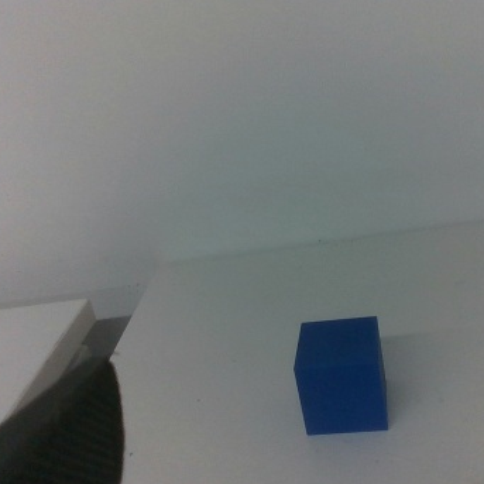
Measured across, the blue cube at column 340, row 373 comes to 0.051 m.
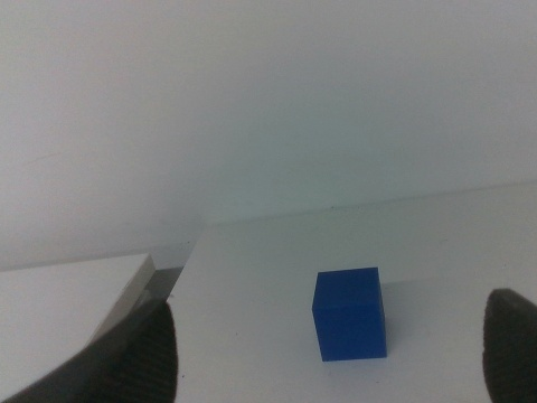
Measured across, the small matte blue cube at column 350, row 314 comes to 0.051 m.
